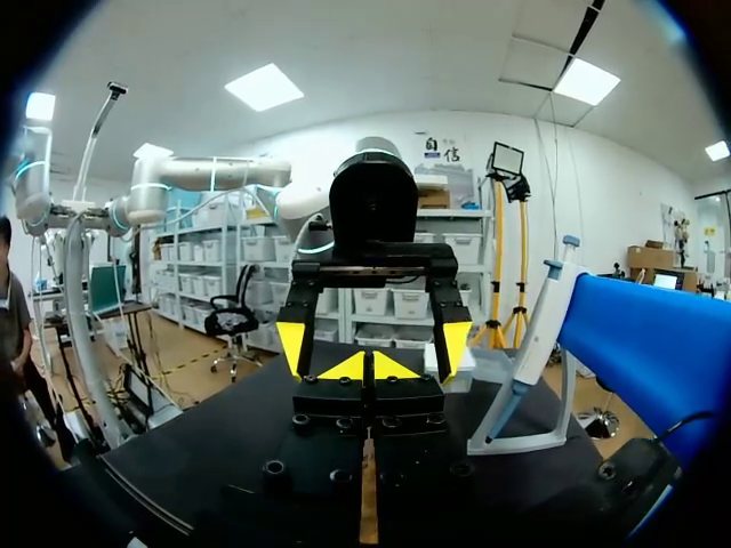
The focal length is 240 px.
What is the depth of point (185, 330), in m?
2.544
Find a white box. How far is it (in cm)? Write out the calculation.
Pixel: (465, 244)
Opposite edges: (462, 234), (462, 264)
Apparent size = 264 - 234 = 30 px
Physical size ≈ 22.4 cm
Distance from the camera = focal length · physical size / apparent size = 240 · 22.4 / 30 = 179.2 cm
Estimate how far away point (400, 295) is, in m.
1.784
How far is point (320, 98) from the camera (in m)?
2.020
